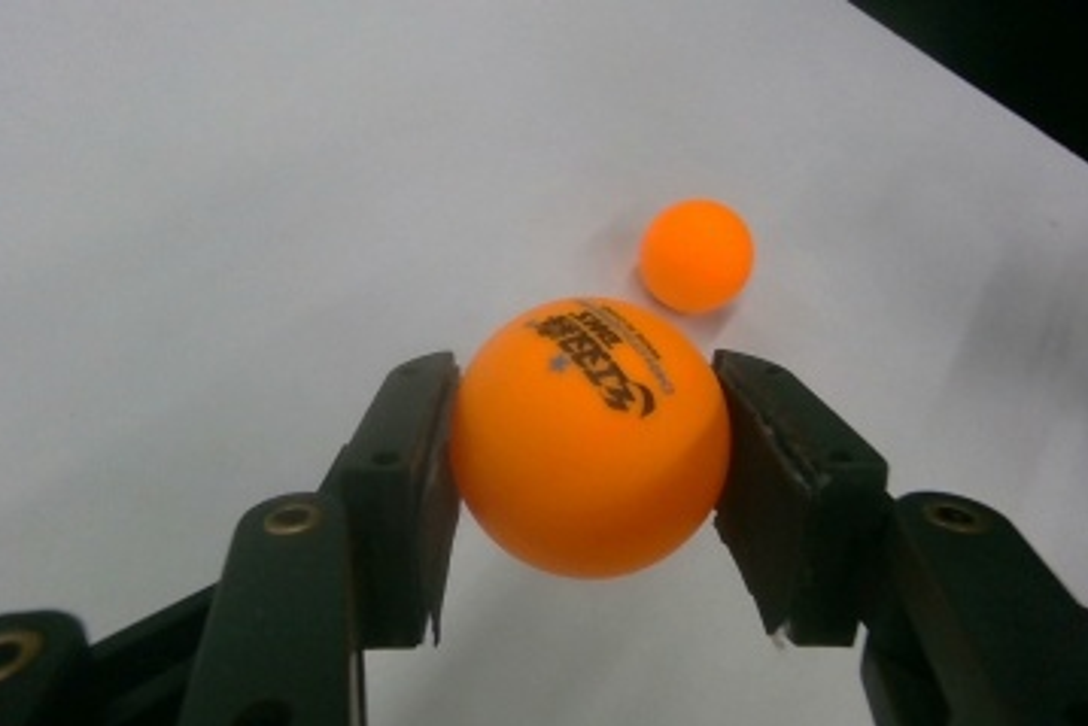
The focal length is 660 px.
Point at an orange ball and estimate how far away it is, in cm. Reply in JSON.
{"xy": [585, 438], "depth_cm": 6.8}
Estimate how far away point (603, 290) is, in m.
0.243
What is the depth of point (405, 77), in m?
0.274
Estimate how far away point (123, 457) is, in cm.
17.0
